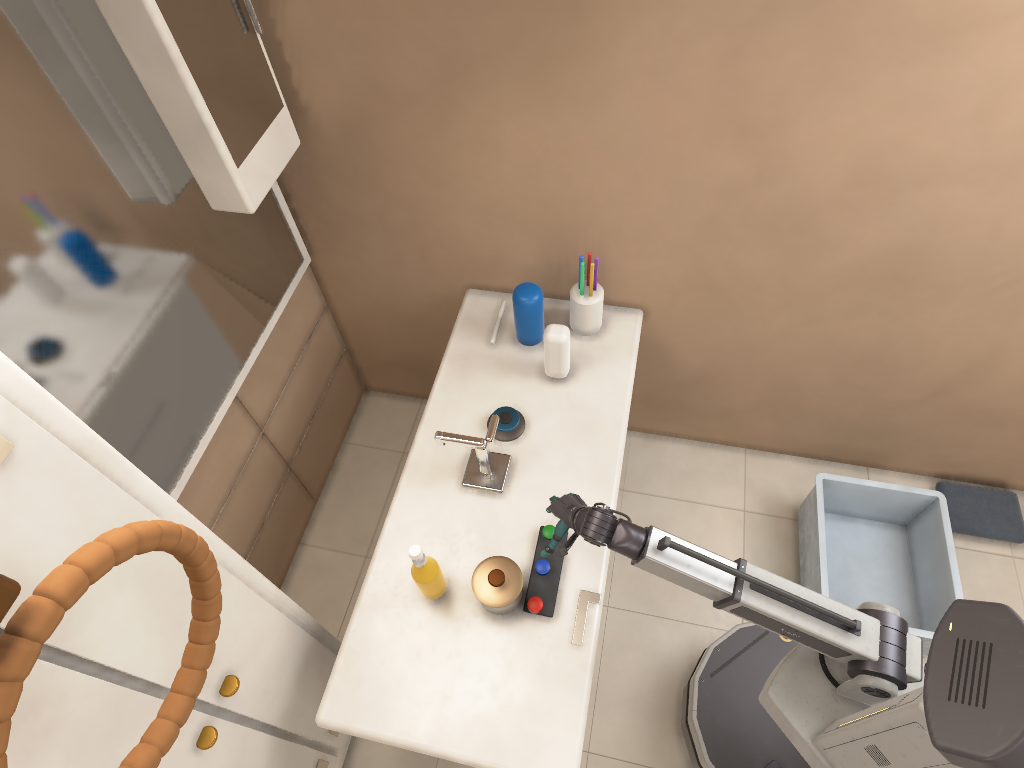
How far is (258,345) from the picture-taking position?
82.13 inches

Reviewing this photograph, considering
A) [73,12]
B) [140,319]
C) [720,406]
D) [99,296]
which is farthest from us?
[720,406]

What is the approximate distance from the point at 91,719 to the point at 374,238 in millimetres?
1618

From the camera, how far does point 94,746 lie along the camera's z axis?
40.39 inches

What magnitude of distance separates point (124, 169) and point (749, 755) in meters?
2.337

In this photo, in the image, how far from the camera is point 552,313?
224.2 cm

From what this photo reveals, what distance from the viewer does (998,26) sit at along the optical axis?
131.0 centimetres

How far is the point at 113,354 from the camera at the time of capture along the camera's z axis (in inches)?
59.55

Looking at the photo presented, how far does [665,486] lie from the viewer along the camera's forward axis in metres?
2.722

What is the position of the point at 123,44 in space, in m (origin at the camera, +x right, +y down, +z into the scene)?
(-0.811, -0.709, 1.326)

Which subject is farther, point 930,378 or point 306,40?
point 930,378

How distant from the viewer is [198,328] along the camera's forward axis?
1794 mm

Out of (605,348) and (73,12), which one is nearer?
(73,12)

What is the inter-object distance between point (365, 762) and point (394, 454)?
3.976 ft

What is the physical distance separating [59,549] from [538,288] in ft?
4.696

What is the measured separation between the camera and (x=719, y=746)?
1.945m

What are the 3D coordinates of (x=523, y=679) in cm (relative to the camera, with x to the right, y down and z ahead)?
(2.8, 72.8, 156.4)

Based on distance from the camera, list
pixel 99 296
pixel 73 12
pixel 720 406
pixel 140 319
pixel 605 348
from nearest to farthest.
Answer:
pixel 73 12
pixel 99 296
pixel 140 319
pixel 605 348
pixel 720 406

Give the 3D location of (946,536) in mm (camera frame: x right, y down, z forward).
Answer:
(1533, 538, 2240)

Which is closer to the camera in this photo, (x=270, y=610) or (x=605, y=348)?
(x=270, y=610)

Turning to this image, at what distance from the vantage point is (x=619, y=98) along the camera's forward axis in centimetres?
161.6

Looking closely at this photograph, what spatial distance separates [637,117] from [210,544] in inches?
56.16

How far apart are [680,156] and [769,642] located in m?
1.574
